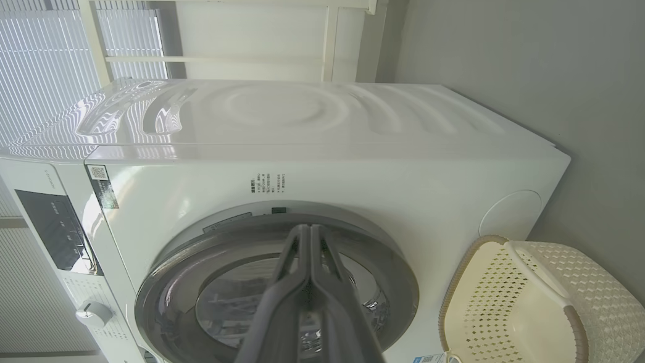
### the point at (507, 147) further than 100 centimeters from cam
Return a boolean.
false

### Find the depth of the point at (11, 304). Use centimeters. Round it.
179

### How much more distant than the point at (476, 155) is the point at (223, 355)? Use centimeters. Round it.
11

